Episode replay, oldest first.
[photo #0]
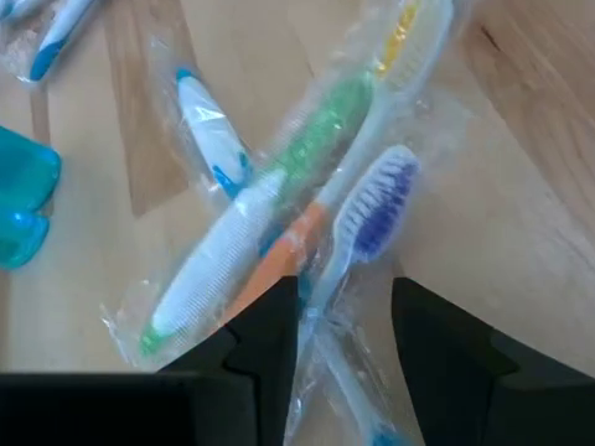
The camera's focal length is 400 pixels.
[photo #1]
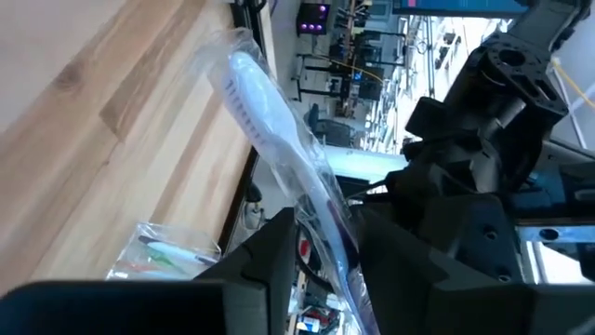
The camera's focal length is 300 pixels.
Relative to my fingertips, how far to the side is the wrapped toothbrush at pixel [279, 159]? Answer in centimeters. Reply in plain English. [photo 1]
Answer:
I need to move sideways to line up with the wrapped toothbrush at pixel [279, 159], and the move is 1.7cm left.
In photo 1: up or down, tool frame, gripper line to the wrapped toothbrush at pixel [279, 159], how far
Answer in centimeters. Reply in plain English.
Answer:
To line the gripper up with the wrapped toothbrush at pixel [279, 159] in its own frame, it must move 2.2cm up.
